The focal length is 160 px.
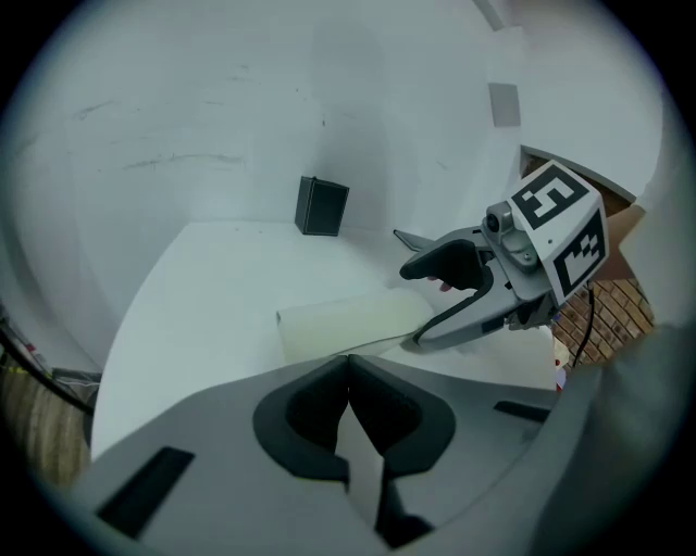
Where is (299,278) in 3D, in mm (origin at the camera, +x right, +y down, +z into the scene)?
(-70, 2, 227)

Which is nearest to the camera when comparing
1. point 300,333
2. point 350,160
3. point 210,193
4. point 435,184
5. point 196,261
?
point 300,333

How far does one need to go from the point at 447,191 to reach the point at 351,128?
51.8cm

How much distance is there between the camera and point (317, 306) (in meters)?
0.186

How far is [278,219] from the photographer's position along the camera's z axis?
15.16 inches

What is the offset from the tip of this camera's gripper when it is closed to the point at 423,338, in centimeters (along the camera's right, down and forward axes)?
(5.7, 0.0, 2.1)

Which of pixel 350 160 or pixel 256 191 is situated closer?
pixel 256 191

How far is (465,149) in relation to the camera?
530 millimetres

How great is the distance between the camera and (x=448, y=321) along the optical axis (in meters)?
0.125

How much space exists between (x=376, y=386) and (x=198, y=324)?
167 mm

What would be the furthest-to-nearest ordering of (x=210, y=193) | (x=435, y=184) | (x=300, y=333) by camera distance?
(x=435, y=184), (x=210, y=193), (x=300, y=333)

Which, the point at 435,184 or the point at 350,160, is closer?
the point at 350,160

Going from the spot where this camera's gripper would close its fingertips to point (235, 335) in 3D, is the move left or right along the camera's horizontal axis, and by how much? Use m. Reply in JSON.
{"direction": "left", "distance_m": 0.113}

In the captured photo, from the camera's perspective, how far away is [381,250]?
0.412 metres

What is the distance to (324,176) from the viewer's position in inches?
14.93

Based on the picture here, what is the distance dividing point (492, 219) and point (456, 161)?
2.272 ft

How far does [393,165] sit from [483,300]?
19.49 inches

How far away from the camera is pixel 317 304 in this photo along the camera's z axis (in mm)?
190

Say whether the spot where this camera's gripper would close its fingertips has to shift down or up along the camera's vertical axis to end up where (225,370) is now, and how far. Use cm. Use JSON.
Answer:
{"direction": "down", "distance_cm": 2.1}

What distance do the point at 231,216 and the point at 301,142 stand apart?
237mm

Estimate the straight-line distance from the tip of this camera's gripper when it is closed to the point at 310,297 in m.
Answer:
0.112

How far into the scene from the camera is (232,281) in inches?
7.24

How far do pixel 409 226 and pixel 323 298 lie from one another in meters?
0.550

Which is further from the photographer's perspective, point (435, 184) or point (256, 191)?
point (435, 184)

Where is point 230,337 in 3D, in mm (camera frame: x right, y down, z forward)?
(-109, 55, 126)

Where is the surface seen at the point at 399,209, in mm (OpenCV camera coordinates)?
(182, -246, 552)

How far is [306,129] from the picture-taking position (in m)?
0.294
